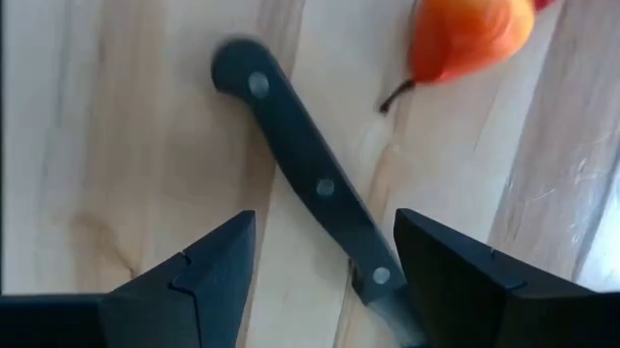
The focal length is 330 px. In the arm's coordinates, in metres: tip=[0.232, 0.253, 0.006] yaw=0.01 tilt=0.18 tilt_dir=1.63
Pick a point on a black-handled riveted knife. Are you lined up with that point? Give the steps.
Black-handled riveted knife: pixel (308, 189)
Where the gripper would land: (331, 219)
Gap right in the image ≈ -0.008 m
Gap up in the image ≈ 0.011 m
Image right, in the arm's axes = (cos(yaw), sin(yaw)) = (cos(0.01), sin(0.01)) = (1.000, 0.010)
Image up, in the arm's axes = (-sin(yaw), cos(yaw)) = (-0.010, 1.000)
Move = gap right × image right + gap up × image up = -0.008 × (1.000, 0.010) + 0.011 × (-0.010, 1.000) = (-0.008, 0.011) m
Target = tip + move = (0.232, 0.253) + (-0.008, 0.011) = (0.224, 0.264) m
Distance to move = √((-0.008)² + 0.011²) = 0.014 m
Lined up (within 0.02 m)? 0.014 < 0.02, so yes
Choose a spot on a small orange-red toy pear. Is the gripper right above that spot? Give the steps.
Small orange-red toy pear: pixel (468, 27)
Where the gripper would land: (331, 219)
Gap right in the image ≈ 0.034 m
Gap up in the image ≈ 0.059 m
Image right, in the arm's axes = (cos(yaw), sin(yaw)) = (cos(0.01), sin(0.01)) = (1.000, 0.010)
Image up, in the arm's axes = (-sin(yaw), cos(yaw)) = (-0.010, 1.000)
Move = gap right × image right + gap up × image up = 0.034 × (1.000, 0.010) + 0.059 × (-0.010, 1.000) = (0.033, 0.059) m
Target = tip + move = (0.232, 0.253) + (0.033, 0.059) = (0.265, 0.312) m
Distance to move = √(0.033² + 0.059²) = 0.068 m
Lined up (within 0.02 m)? 0.068 ≥ 0.02, so no
